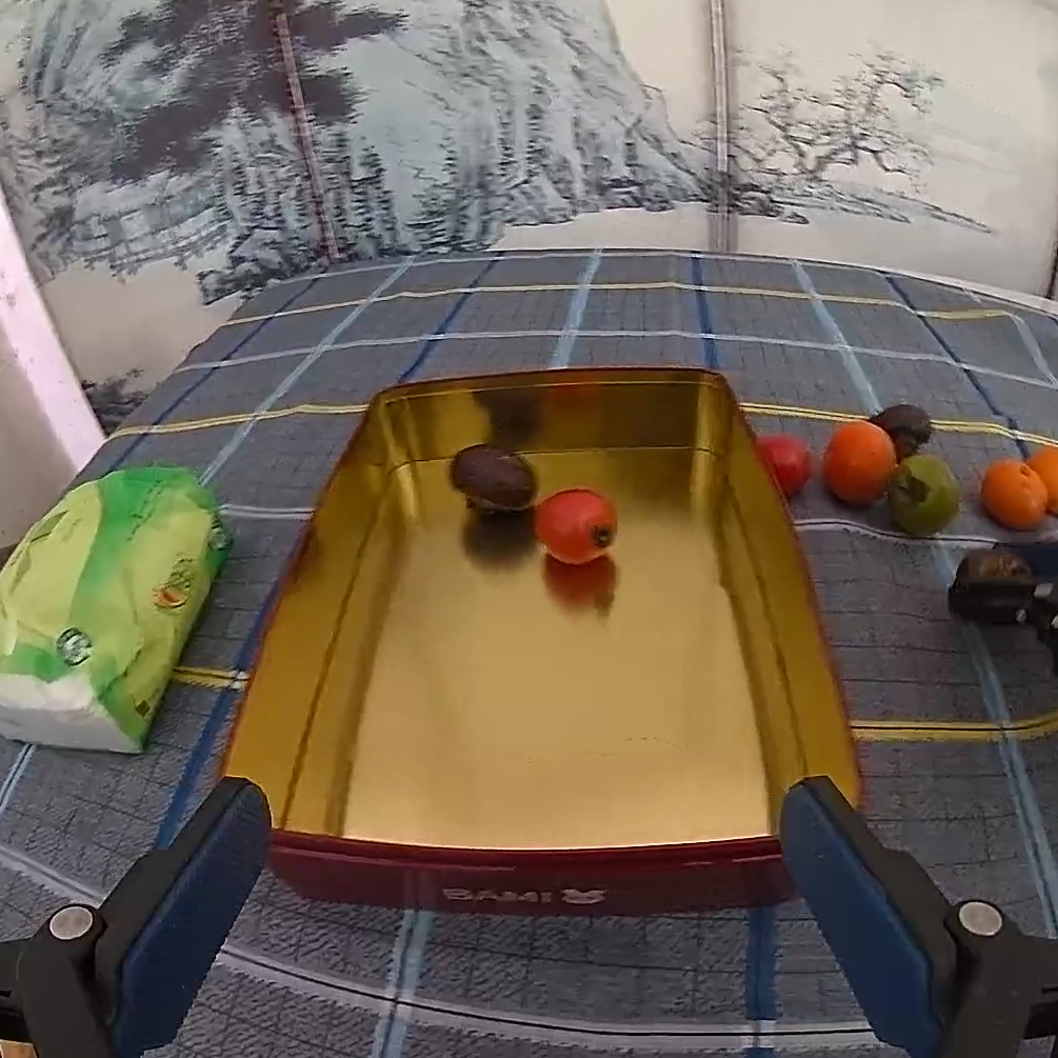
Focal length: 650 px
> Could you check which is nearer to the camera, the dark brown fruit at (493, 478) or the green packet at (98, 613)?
the green packet
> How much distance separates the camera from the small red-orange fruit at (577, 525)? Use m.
about 0.258 meters
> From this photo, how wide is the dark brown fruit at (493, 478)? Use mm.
about 38 millimeters
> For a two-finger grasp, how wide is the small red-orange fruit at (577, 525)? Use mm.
about 34 millimeters
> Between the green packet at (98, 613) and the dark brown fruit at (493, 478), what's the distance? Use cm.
about 17.9 centimeters
